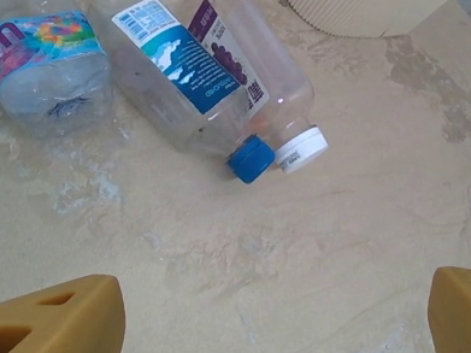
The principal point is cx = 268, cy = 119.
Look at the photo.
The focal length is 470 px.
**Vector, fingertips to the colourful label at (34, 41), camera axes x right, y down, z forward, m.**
[-0.139, -0.081, 0.183]

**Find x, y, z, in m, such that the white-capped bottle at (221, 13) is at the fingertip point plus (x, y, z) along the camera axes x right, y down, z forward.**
[-0.036, -0.113, 0.254]

